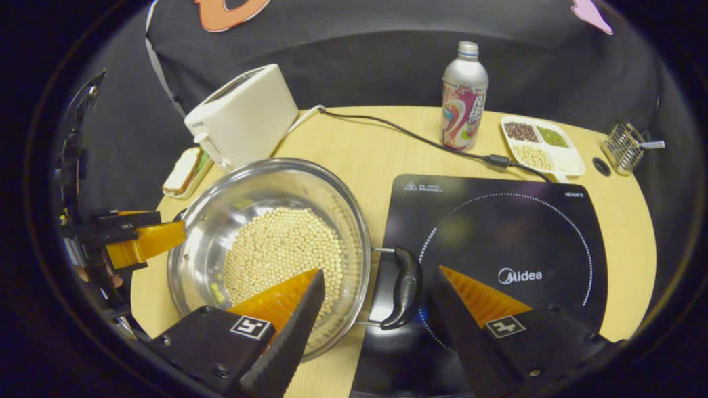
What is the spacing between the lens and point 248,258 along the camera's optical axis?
25.6 centimetres

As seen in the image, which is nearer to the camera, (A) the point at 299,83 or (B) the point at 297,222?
(B) the point at 297,222

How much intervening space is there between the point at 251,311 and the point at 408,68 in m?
0.577

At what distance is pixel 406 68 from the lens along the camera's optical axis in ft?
1.426

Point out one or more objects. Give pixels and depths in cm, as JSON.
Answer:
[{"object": "cooktop", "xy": [515, 232], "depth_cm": 17.1}]

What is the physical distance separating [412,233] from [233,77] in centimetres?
69.7

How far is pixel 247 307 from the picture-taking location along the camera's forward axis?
0.308 feet

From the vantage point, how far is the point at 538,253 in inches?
5.89

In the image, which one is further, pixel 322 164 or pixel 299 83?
pixel 299 83

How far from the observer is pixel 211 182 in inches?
15.67

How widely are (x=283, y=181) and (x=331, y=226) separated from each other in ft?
0.294

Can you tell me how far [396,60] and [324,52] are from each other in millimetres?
183

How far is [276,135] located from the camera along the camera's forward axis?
393 mm

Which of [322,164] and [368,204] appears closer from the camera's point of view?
[368,204]

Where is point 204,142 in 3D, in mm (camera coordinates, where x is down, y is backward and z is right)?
(-101, -289, -250)

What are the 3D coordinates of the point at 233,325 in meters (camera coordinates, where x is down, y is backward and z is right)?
(0.062, -0.068, -0.054)

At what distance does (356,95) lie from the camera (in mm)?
530

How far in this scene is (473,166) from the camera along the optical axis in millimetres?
290
